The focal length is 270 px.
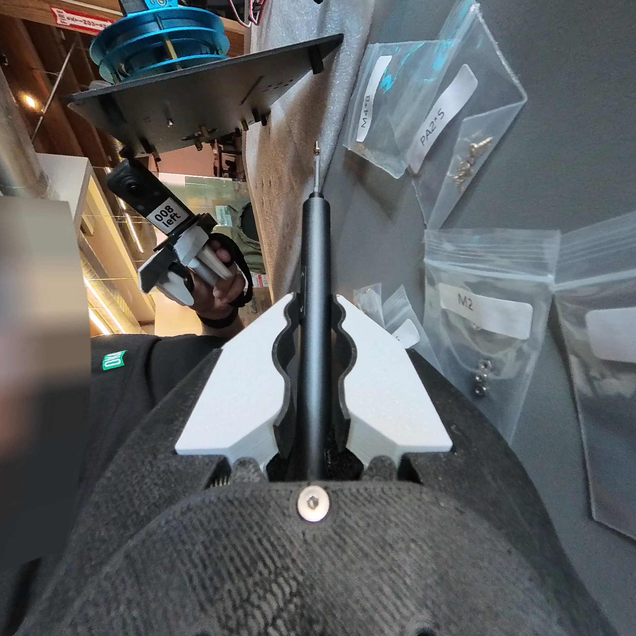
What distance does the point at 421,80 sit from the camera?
0.090m

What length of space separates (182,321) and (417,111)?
3.495 m

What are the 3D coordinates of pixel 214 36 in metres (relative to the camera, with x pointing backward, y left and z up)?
(-0.228, 0.089, 0.241)

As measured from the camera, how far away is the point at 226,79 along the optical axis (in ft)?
0.450

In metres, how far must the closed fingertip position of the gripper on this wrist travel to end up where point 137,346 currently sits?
0.349

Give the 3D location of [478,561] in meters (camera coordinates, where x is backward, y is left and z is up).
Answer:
(-0.043, -0.026, -0.039)

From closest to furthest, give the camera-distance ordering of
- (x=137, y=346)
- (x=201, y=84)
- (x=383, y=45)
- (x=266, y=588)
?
(x=266, y=588) < (x=383, y=45) < (x=201, y=84) < (x=137, y=346)

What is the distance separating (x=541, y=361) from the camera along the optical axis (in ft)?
0.214

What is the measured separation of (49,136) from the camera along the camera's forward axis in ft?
11.923

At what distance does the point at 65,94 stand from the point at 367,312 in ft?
20.547

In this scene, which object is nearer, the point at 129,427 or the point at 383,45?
the point at 383,45

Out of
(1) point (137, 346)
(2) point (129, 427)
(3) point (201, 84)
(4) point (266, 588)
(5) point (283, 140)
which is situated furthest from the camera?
(1) point (137, 346)

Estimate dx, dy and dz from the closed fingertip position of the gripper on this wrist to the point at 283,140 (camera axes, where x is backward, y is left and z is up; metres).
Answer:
(-0.086, 0.029, 0.146)

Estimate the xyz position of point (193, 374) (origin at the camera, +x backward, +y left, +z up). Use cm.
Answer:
(-8.4, 3.9, -1.8)

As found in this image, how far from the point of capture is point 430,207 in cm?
9.4

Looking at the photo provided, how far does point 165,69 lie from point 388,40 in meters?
0.205

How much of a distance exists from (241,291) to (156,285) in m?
0.105

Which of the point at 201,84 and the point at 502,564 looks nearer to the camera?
the point at 502,564

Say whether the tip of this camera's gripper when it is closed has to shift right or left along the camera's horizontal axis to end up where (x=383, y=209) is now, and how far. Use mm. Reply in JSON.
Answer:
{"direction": "right", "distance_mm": 31}

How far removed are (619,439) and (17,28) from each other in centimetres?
561.7

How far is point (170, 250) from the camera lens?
0.998ft

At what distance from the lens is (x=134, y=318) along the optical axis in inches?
196.02

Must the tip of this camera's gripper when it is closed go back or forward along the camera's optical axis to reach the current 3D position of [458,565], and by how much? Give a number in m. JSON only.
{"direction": "back", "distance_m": 0.110}

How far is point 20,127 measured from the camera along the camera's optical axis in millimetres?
2211

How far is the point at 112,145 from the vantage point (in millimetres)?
4665

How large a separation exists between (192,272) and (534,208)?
0.319m
